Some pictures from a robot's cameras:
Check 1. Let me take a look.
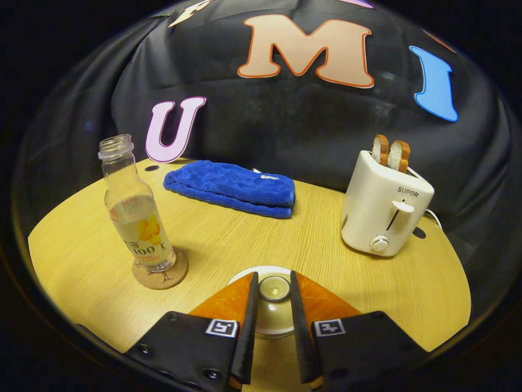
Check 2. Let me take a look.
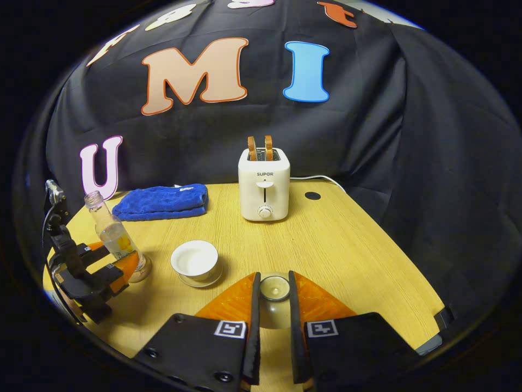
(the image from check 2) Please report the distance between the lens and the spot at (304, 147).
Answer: About 0.605 metres from the camera.
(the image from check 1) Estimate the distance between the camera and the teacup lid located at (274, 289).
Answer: Depth: 0.131 metres.
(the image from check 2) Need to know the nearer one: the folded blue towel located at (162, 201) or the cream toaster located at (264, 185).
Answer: It looks like the cream toaster is nearer.
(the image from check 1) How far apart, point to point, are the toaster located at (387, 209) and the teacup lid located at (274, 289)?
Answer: Around 0.207 metres, point to point.
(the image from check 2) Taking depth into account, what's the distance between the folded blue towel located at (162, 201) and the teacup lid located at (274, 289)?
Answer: Roughly 0.512 metres.
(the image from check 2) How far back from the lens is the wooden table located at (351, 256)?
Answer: 0.330 metres from the camera.
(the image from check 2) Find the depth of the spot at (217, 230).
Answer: The depth is 0.434 metres.
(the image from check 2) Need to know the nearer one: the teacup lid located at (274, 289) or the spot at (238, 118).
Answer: The teacup lid located at (274, 289) is in front.
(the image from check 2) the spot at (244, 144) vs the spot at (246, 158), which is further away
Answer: The spot at (244, 144) is further away.
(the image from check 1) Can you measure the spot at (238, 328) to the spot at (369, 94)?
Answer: Close to 0.547 metres.
